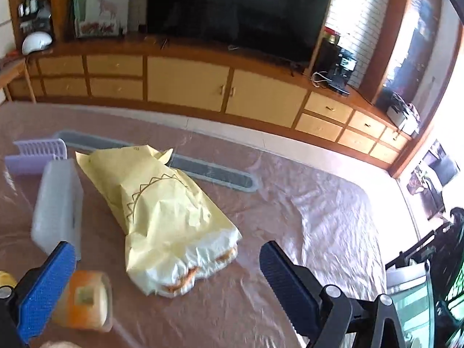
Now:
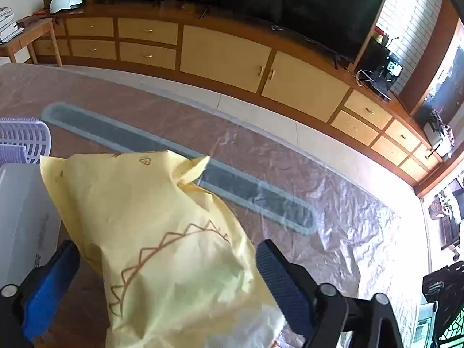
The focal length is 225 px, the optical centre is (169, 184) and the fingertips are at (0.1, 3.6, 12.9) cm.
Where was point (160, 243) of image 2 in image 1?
[149, 182]
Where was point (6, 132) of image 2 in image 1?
[29, 150]
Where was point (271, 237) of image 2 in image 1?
[222, 195]
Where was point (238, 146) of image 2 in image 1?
[193, 144]
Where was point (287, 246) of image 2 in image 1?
[234, 199]
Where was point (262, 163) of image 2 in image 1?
[211, 152]
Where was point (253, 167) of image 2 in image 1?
[204, 155]
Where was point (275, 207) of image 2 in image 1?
[222, 177]
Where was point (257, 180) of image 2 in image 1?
[208, 163]
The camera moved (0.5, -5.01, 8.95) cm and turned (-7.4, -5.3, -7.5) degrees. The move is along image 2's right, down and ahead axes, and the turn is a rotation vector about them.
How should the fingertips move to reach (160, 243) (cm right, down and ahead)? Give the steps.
Match in image 1: (149, 182)
Lens distortion: small
Corrected for the turn = (149, 182) rotated by (7.4, 5.3, 7.5) degrees = (172, 152)
Shift in y = 152 - 243 = -91 px
Pixels from centre = 152 - 184 = -32 px
Depth = (focal length × move down - pixels from centre × move ahead) / shift = (225 × (-5.01) - (-32) × 8.95) / (-91) = (-1127.25 - (-286.4)) / (-91) = -840.85 / (-91) = 9.2 cm
Right of the camera = (x - centre x) × depth / focal length = (160 - 169) × 9.2 / 225 = -0.4 cm
Down from the camera = (y - centre y) × depth / focal length = (243 - 184) × 9.2 / 225 = 2.4 cm
From the fingertips = (right, down, depth) - fingertips = (-0.4, 2.4, 9.2) - (0.1, 3.6, 12.9) = (-0.5, -1.2, -3.7) cm
Between the fingers? no
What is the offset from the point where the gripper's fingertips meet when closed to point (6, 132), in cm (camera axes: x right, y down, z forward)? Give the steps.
Match in image 1: (29, 150)
Lens distortion: too large to triangulate
Depth by eye ≈ 15.2 cm
Right of the camera ≈ -14.1 cm
Down from the camera ≈ -4.4 cm
From the fingertips = (right, down, depth) - fingertips = (-14.1, -4.4, 15.2) - (0.1, 3.6, 12.9) = (-14.2, -8.0, 2.3) cm
Between the fingers? no
